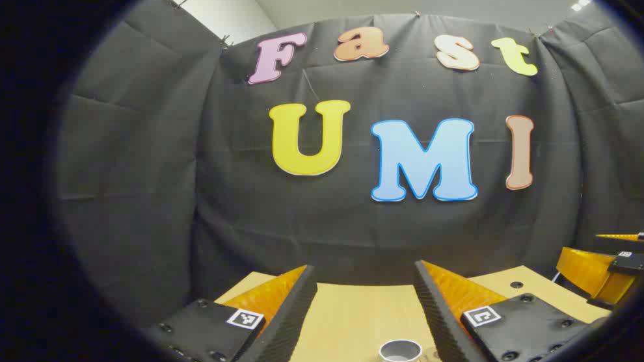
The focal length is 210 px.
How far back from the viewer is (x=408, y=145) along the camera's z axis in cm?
69.1

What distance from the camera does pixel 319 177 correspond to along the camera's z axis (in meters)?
0.789

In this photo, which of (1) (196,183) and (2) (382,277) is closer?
(2) (382,277)

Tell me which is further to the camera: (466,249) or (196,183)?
(196,183)

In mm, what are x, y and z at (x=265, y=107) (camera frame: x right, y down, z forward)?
(-259, -358, 843)

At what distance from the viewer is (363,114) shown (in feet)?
2.427

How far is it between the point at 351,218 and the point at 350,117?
43.4 centimetres

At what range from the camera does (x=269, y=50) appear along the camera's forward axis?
0.842 metres

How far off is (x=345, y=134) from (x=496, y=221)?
0.715m

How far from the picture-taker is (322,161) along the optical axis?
782mm

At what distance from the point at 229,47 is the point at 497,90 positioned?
4.619 ft

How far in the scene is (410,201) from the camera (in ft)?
2.308

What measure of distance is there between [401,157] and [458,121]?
28.8 centimetres

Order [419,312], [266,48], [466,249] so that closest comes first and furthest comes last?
[419,312] → [466,249] → [266,48]

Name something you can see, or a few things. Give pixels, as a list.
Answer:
- cup (400, 355)
- table (346, 329)

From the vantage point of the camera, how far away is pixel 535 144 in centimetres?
47.9

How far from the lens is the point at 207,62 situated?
890 mm

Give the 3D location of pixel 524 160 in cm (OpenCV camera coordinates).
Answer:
(77.3, -8.2, 51.5)
